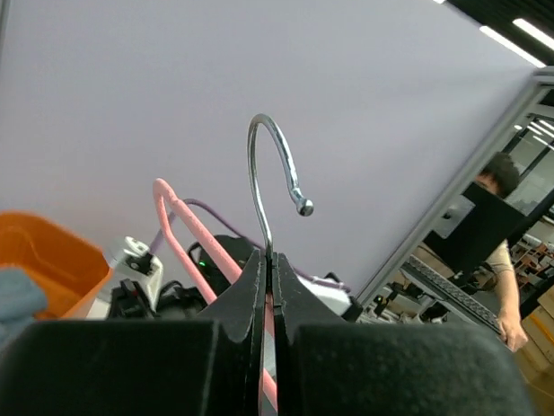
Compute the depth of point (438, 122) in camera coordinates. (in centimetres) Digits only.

73.5

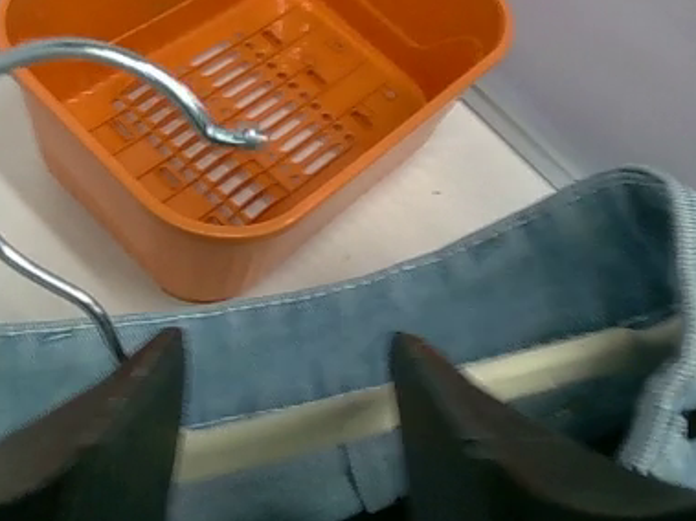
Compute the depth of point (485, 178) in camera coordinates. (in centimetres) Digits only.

75.9

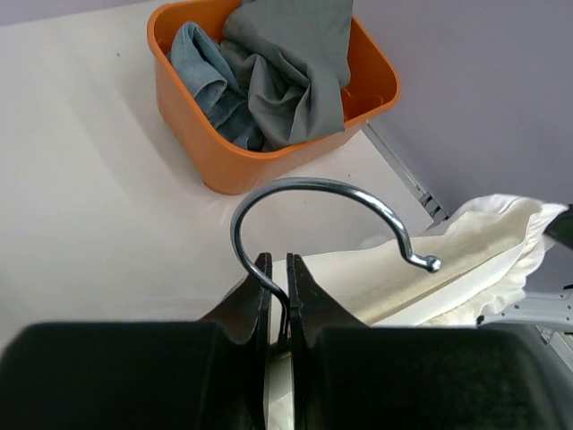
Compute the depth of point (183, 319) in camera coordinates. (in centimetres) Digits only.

50.2

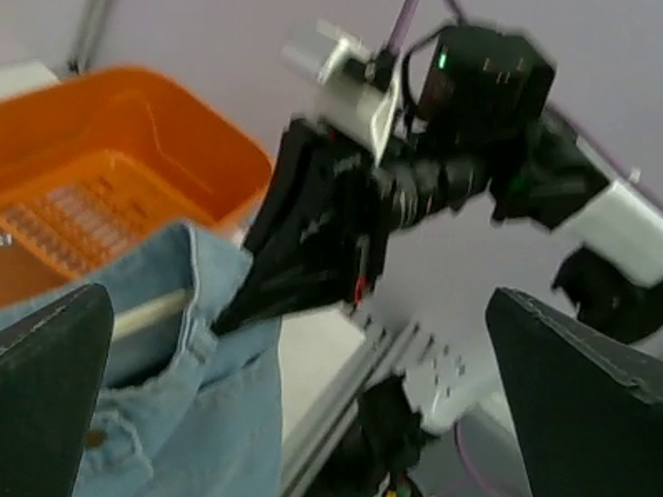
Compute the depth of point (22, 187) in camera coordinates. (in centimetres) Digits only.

81.5

